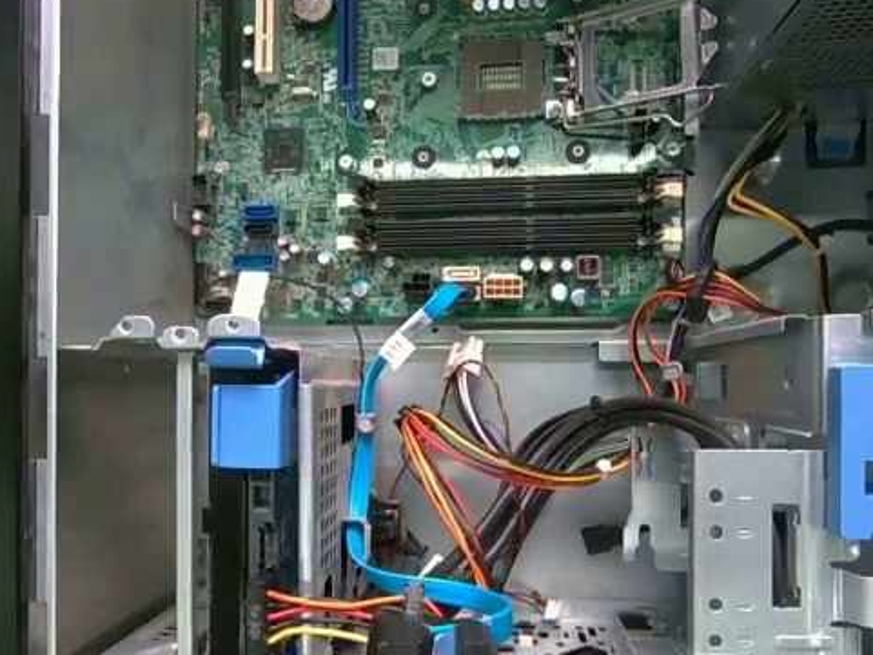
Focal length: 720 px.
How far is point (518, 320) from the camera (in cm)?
35.7
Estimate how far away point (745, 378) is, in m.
0.260
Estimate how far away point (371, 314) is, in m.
0.363
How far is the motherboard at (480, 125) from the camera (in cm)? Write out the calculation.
True size ~ 23.9 cm
Opposite edges: (198, 125), (686, 125)
Size in pixels = 686 - 198 = 488 px
Depth = focal length * true size / size in pixels = 720 * 23.9 / 488 = 35.3 cm
